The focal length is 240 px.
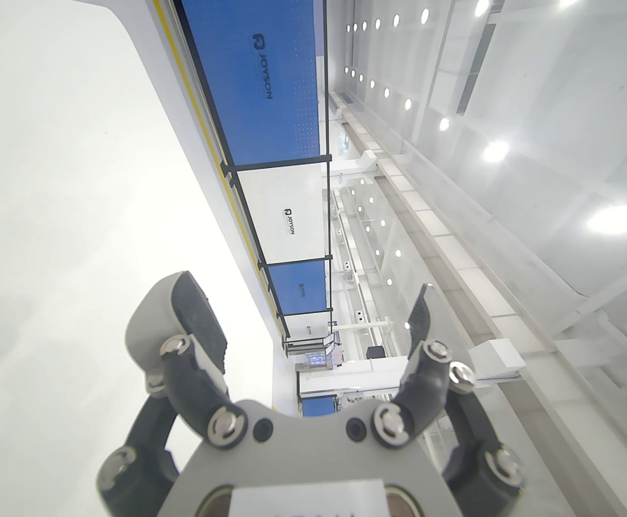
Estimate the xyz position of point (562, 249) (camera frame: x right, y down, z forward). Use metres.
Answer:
(2.994, -0.277, 2.539)

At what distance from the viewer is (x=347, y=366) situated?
4.761 metres

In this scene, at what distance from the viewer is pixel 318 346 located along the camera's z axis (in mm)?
4015

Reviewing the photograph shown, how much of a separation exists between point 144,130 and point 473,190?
14.986 feet

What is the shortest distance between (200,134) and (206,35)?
2.163ft

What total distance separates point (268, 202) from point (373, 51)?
21.290 ft

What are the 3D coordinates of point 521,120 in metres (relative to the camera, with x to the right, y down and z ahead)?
(2.716, -1.957, 2.744)

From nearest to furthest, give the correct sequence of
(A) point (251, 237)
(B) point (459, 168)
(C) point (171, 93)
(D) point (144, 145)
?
(D) point (144, 145)
(C) point (171, 93)
(A) point (251, 237)
(B) point (459, 168)

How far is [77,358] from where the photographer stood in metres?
0.186

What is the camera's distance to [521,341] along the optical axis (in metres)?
2.939

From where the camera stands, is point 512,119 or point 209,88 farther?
point 512,119

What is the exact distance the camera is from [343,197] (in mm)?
7634

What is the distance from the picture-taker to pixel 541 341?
2.901 meters

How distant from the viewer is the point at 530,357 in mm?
2813

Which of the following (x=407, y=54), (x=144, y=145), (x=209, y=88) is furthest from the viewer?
(x=407, y=54)

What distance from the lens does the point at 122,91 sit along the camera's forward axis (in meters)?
0.257

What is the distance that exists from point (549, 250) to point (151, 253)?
3990 mm

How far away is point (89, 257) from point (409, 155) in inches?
240.26

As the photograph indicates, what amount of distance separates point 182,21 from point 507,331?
4725mm

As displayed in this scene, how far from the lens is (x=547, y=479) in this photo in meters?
2.592

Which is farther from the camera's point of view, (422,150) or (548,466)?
(422,150)

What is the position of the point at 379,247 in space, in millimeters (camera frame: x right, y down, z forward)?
(2252, -788, 7023)

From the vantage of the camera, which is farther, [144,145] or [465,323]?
[465,323]
